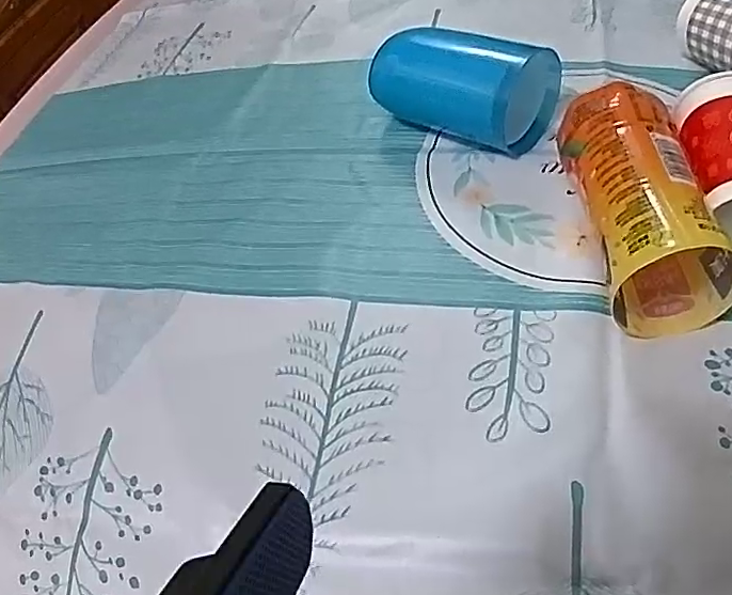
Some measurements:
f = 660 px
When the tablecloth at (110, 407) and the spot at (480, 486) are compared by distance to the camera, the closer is the spot at (480, 486).
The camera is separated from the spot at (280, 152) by 424 mm.
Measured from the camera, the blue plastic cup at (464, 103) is 351 mm away.
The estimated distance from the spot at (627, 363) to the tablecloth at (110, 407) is 256 mm.
